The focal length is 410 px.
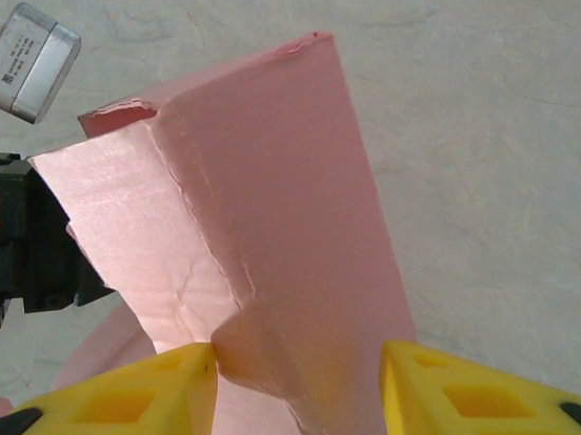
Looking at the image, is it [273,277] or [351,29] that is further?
[351,29]

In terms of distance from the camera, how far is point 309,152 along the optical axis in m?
0.088

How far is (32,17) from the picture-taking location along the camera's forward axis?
160mm

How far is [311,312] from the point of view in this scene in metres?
0.094

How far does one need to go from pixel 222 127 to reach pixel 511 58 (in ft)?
1.022

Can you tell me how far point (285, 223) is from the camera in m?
0.087

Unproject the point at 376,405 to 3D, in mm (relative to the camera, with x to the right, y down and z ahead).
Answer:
(23, 50, 110)

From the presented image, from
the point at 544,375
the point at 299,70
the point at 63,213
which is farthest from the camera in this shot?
the point at 544,375

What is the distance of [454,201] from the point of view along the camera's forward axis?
0.290m

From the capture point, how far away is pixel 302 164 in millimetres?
87

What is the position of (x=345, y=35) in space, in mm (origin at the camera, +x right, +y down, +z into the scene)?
(47, -156, 347)

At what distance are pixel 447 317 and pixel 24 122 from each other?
0.427 meters

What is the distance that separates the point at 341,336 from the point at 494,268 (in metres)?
0.211

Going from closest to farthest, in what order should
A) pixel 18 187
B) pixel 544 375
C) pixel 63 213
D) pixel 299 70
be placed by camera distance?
pixel 299 70, pixel 18 187, pixel 63 213, pixel 544 375

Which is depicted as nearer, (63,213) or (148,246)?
(148,246)

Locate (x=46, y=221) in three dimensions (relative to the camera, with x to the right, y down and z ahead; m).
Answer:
(-0.106, 0.002, 0.178)

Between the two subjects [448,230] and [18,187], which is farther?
[448,230]

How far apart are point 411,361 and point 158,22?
1.384ft

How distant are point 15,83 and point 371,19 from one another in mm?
281

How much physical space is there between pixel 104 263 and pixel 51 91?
10.2cm

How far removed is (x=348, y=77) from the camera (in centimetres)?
33.7

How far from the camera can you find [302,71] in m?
0.083

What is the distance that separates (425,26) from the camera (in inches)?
13.03
